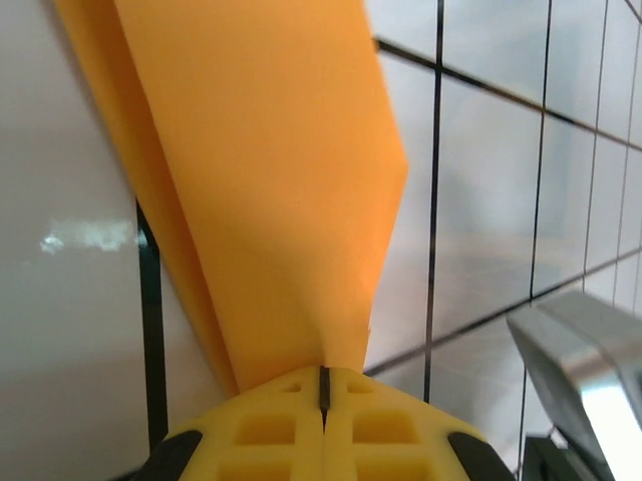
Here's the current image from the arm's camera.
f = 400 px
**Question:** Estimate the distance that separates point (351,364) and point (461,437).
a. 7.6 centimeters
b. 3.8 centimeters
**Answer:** b

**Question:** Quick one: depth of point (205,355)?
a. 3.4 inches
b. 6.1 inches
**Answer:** a

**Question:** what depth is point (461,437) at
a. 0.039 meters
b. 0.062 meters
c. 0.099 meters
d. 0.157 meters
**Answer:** b

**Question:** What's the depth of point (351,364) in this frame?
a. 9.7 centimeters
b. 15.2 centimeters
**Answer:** a

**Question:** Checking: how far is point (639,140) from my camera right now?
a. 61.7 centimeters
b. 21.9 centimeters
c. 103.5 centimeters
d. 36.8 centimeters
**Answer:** d

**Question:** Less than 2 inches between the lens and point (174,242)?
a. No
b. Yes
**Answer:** a

